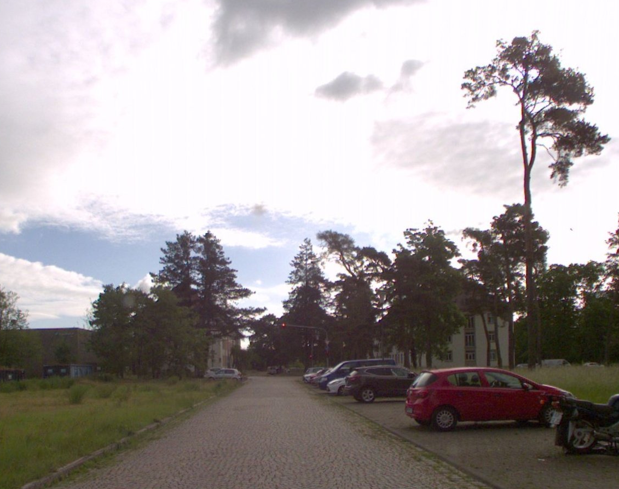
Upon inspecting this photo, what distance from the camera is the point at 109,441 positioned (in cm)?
1013

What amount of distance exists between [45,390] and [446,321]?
1895 inches

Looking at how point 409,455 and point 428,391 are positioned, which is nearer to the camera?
point 409,455

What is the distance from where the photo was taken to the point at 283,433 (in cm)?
1159

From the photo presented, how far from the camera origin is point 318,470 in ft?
24.3

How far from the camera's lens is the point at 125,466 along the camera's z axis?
27.2 ft

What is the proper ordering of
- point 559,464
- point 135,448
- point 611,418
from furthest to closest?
1. point 135,448
2. point 611,418
3. point 559,464

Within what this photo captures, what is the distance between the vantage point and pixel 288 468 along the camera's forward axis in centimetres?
755

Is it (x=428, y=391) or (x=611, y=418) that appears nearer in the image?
(x=611, y=418)

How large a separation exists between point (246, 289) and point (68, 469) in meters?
71.6

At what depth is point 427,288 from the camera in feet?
220

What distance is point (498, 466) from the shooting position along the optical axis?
313 inches

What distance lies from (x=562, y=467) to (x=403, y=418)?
8132 millimetres

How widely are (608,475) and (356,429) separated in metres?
6.46

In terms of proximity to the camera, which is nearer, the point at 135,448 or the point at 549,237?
the point at 135,448

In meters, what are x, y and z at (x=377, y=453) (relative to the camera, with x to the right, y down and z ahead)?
(1.21, 3.64, 9.15)

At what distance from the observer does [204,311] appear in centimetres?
7164

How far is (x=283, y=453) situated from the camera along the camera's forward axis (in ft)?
29.1

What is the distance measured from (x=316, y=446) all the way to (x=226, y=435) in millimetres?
2838

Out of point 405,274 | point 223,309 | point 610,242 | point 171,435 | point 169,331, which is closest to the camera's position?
point 171,435

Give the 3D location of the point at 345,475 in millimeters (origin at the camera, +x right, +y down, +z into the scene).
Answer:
(517, 3149, 7059)

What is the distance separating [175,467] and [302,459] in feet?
6.80

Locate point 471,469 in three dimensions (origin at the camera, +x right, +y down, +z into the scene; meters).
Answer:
(2.41, 3.29, 7.73)
